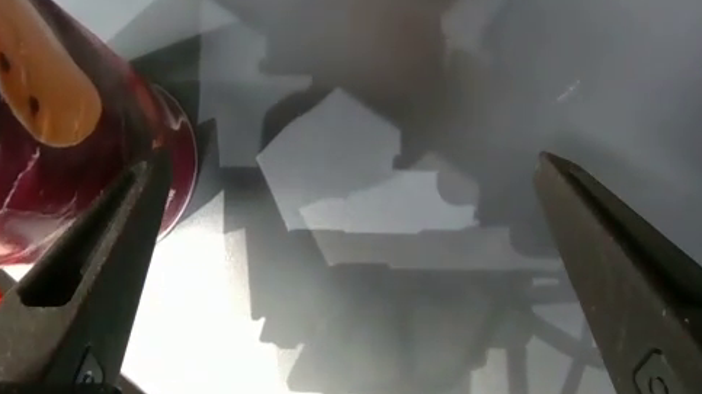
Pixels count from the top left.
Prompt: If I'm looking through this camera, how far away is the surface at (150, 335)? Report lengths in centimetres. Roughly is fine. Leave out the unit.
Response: 17

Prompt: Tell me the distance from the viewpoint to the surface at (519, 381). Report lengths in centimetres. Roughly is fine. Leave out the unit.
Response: 17

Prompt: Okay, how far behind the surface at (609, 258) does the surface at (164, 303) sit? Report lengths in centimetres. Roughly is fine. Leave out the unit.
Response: 8

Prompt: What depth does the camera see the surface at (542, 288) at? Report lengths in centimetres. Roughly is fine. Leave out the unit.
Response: 17

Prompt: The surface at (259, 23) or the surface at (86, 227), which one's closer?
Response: surface at (86, 227)

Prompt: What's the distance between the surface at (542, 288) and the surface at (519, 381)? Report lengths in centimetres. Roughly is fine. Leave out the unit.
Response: 3

